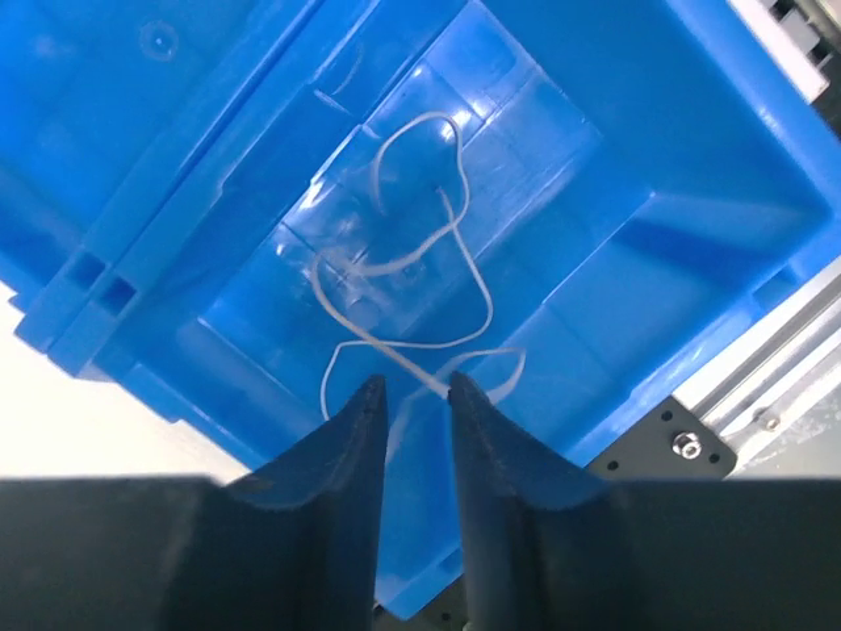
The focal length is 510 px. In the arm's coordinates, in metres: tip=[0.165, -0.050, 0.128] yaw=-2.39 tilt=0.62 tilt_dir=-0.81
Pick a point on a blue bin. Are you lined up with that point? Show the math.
Blue bin: at (188, 150)
Spot straight below the gripper: (421, 297)
Offset right in the picture ≈ -0.062 m
Offset up in the picture ≈ 0.065 m
Picture right, in the arm's axes = (cos(yaw), sin(yaw)) = (cos(-2.39), sin(-2.39)) = (-0.731, -0.683)
Picture up, in the arm's axes = (-sin(yaw), cos(yaw)) = (0.683, -0.731)
Move = offset right × picture right + offset up × picture up = -0.062 × (-0.731, -0.683) + 0.065 × (0.683, -0.731) = (0.090, -0.005) m
Target = tip + move = (0.165, -0.050) + (0.090, -0.005) = (0.255, -0.055) m
Length of the move = √(0.090² + (-0.005)²) = 0.090 m
Lined up (within 0.02 m)? 0.090 ≥ 0.02, so no
